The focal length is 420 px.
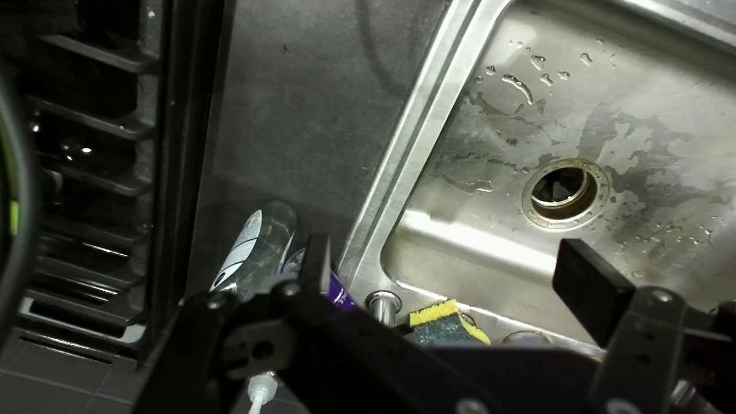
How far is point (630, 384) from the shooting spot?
0.075 m

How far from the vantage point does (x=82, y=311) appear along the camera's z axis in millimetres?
460

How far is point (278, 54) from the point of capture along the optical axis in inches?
15.43

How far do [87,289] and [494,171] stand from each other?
47.5 centimetres

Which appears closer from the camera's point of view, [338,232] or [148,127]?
[148,127]

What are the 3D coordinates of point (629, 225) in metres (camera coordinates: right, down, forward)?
(0.349, 0.024, 0.564)

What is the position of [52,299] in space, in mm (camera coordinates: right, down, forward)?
(-337, 99, 451)

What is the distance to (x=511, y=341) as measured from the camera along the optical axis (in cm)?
54.7

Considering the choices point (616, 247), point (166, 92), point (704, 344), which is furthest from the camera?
point (616, 247)

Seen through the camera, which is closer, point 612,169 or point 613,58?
point 613,58

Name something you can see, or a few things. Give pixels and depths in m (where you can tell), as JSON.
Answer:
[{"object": "clear dish soap bottle", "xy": [258, 247]}, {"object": "purple bottle", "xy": [341, 296]}, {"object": "steel sink", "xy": [494, 241], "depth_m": 0.587}]

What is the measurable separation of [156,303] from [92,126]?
240 mm

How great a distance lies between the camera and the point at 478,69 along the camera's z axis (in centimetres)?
44.4

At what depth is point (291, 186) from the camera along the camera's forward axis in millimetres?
476

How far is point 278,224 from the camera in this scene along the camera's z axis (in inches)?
17.78

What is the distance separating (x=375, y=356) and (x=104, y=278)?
1.442 feet

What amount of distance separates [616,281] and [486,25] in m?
0.279

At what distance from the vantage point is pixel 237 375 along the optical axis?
10.8 centimetres
